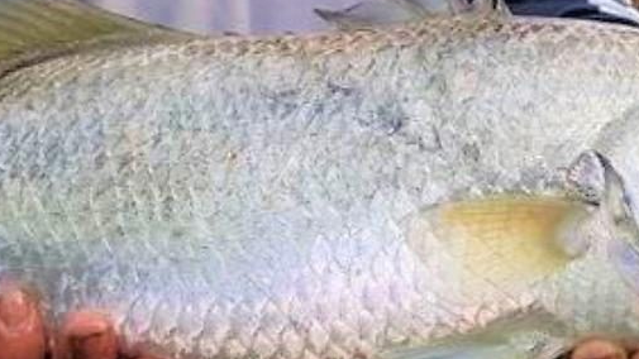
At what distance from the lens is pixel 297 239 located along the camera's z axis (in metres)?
1.84

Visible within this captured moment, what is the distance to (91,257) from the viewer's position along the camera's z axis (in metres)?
1.92

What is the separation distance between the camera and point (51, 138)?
1.97 m

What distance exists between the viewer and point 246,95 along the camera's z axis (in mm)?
1908

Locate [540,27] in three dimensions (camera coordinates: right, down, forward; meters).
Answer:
(0.20, -0.14, 1.86)

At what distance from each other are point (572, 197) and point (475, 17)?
229 mm

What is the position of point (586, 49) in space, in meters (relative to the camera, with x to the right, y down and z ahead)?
(0.24, -0.12, 1.82)

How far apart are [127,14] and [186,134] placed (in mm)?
353

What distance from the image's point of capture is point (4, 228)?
1.95 meters

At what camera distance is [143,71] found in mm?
1968

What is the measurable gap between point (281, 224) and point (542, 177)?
25 centimetres

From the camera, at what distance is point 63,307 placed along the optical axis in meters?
1.92

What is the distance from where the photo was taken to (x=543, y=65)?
5.96ft

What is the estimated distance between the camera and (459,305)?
1.77m

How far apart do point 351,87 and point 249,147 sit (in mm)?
109

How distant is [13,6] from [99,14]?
89mm

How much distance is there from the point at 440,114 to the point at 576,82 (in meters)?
0.13

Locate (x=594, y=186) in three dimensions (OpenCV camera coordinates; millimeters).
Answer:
(235, 6, 1741)
